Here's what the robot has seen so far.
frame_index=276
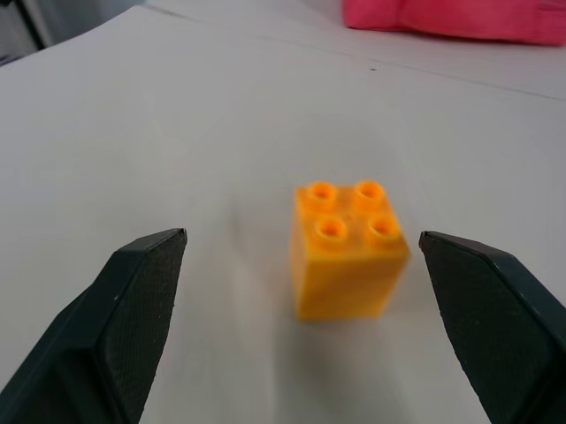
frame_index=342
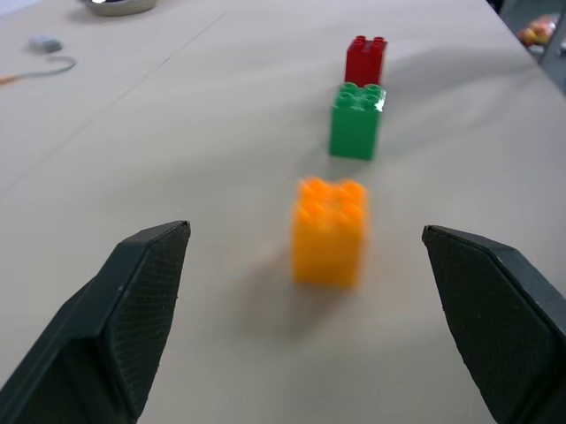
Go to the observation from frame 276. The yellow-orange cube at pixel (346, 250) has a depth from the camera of 98 mm.
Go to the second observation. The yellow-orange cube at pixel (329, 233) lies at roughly 149 mm from the camera.
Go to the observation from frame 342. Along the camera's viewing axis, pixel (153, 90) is 348 mm out.
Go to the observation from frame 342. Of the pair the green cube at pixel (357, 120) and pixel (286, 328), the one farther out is the green cube at pixel (357, 120).
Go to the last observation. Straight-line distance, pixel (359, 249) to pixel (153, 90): 290 mm.
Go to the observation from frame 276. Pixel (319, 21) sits 335 mm from the camera.
